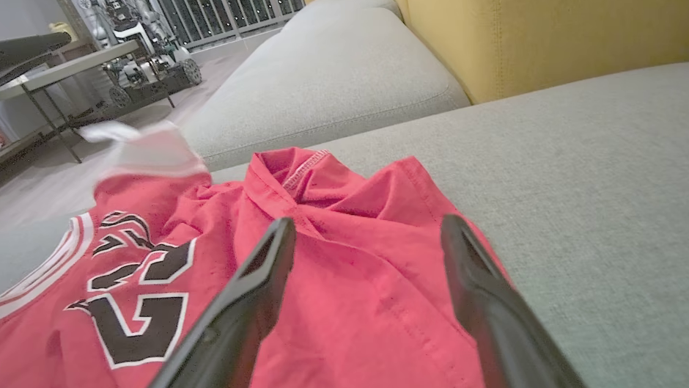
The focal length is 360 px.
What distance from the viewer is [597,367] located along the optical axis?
0.141 meters

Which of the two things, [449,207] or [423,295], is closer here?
[423,295]

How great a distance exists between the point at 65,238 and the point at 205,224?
0.756ft

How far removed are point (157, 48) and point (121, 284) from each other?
3.102 metres

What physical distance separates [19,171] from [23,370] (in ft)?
8.884

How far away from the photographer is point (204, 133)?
64.0 centimetres

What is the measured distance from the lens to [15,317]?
0.269 meters

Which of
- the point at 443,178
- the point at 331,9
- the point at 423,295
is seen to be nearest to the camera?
the point at 423,295

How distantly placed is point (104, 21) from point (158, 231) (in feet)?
9.973

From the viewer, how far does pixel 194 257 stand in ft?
0.722

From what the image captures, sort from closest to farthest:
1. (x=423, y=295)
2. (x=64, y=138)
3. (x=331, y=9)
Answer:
(x=423, y=295), (x=331, y=9), (x=64, y=138)

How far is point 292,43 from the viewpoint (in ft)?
3.553

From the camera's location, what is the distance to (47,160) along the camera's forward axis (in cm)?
225.3

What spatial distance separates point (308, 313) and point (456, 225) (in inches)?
4.48

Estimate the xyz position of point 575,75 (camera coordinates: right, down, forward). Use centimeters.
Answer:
(32.8, -16.9, 49.4)

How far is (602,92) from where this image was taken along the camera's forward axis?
1.145 ft

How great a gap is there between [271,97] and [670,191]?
1.958ft

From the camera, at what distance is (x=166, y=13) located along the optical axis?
3842 millimetres

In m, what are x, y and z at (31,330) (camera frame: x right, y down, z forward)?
(-0.217, 0.095, 0.253)

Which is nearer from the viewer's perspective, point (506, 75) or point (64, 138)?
point (506, 75)

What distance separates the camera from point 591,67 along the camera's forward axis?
1.596 feet

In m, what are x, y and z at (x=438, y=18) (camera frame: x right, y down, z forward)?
(0.204, -0.379, 0.772)
